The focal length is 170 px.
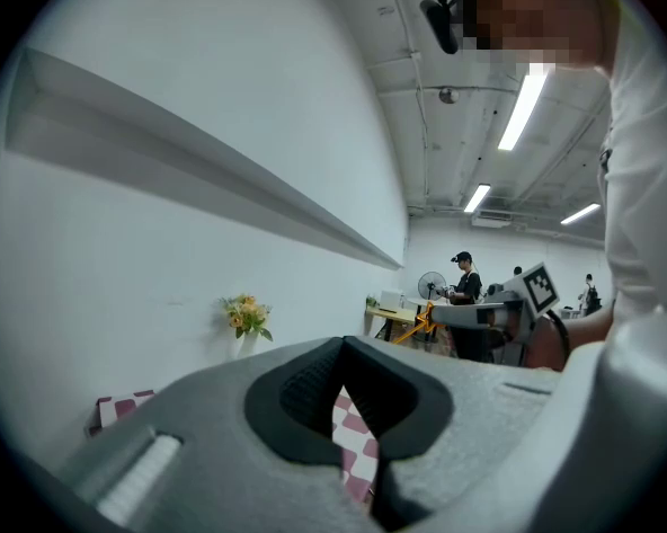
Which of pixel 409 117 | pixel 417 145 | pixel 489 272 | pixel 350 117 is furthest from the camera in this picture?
pixel 489 272

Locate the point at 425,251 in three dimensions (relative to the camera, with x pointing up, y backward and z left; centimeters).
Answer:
(40.0, -439.5, -258.6)

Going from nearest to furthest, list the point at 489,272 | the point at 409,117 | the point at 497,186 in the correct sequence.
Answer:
the point at 409,117 → the point at 497,186 → the point at 489,272

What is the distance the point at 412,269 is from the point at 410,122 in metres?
3.69

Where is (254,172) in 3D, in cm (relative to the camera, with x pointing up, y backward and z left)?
(30.0, -48.3, 26.1)

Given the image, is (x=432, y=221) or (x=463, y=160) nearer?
(x=463, y=160)

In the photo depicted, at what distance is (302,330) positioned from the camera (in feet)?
3.27

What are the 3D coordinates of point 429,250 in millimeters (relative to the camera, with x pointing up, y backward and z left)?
(430, -4346, -2706)

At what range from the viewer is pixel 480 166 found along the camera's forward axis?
7.327 ft

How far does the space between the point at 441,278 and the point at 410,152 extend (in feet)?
10.61

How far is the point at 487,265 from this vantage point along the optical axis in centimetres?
362.5

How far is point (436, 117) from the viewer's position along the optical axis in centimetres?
157.9

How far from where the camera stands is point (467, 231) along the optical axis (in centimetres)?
392.9

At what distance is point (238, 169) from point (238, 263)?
1.070ft

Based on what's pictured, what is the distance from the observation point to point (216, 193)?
0.47 metres

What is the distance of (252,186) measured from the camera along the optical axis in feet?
1.92

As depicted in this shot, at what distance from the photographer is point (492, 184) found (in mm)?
2553

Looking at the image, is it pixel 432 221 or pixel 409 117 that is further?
pixel 432 221

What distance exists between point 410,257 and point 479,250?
198.3 cm

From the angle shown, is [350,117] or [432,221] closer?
[350,117]

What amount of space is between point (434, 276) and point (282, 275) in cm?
441.4

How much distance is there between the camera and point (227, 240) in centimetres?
54.0

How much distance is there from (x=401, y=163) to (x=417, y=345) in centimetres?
332.9
